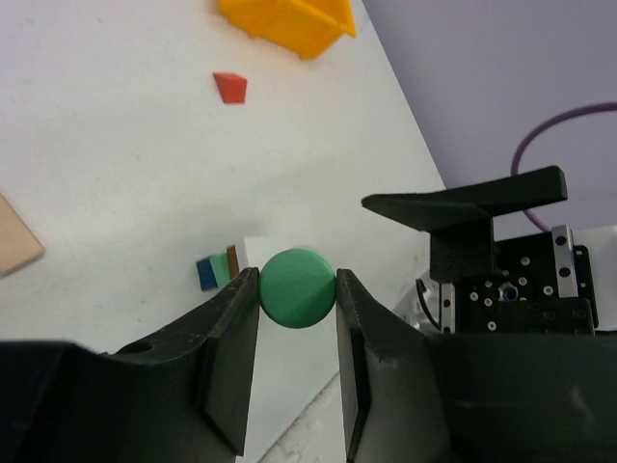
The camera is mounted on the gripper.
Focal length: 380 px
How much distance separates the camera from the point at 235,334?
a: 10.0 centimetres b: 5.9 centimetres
a
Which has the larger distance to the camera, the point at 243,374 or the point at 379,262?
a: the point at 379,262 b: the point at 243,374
a
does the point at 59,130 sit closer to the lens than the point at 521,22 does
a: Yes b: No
a
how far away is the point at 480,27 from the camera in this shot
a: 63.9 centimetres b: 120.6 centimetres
a
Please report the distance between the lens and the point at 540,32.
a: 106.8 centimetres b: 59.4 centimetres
b
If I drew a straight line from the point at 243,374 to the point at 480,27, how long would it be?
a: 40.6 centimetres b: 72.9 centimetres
b
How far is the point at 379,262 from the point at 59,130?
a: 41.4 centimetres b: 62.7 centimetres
a
